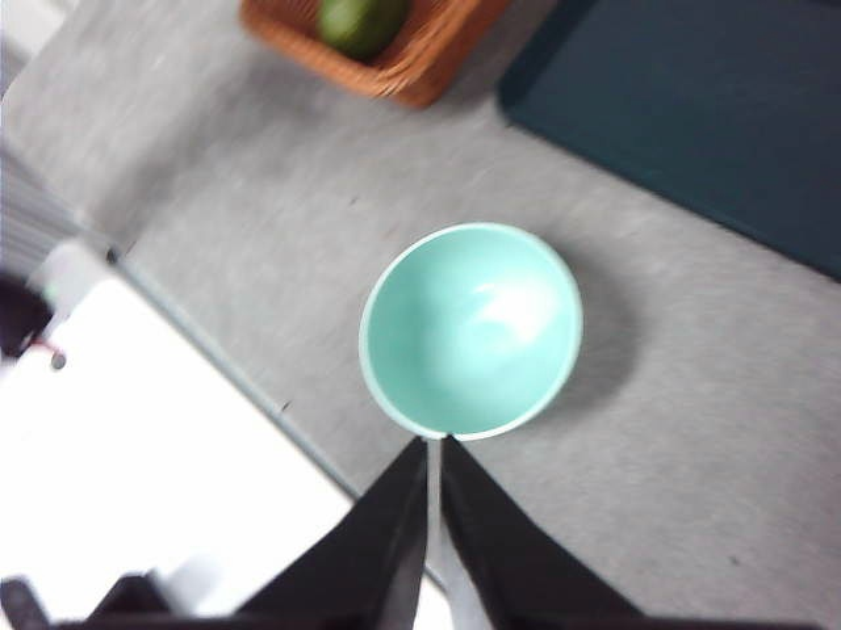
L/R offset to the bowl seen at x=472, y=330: Right by 2.5cm.
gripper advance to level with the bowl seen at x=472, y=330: 23.1cm.
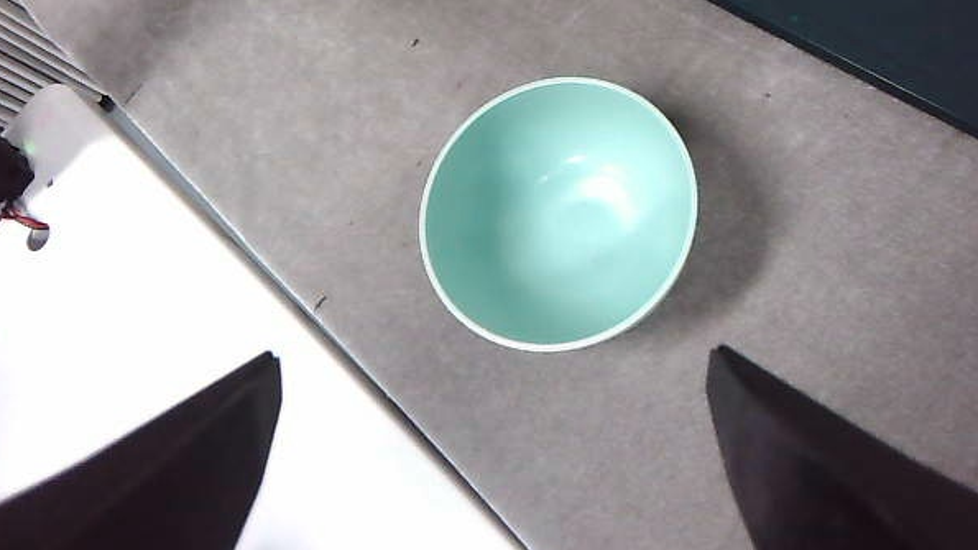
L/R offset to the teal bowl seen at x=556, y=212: Right by 3.0cm.
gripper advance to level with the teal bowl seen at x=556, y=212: 23.0cm.
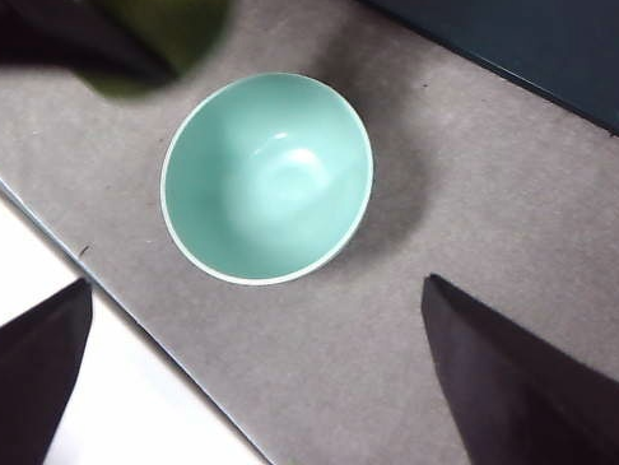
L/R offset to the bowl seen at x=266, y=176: Right by 0.6cm.
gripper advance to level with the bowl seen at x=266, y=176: 23.1cm.
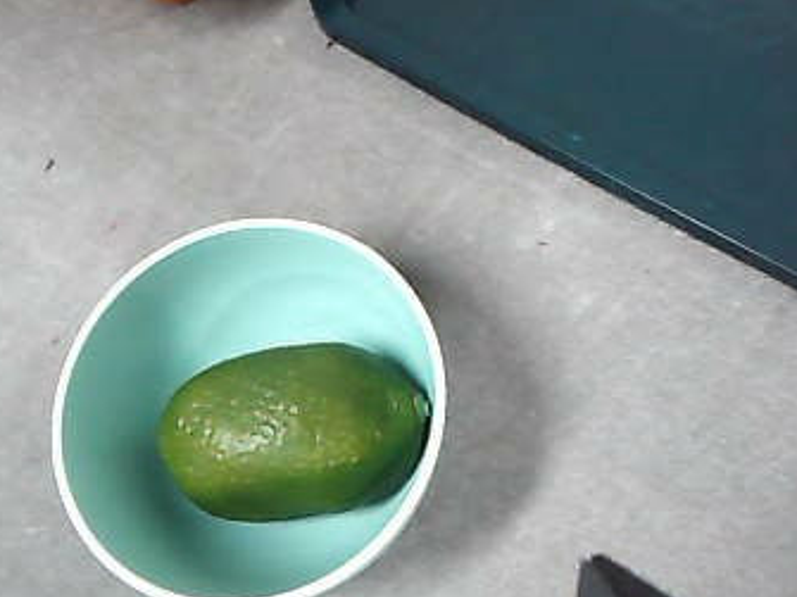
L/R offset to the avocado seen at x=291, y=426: Right by 0.6cm.
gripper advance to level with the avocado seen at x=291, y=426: 17.6cm.
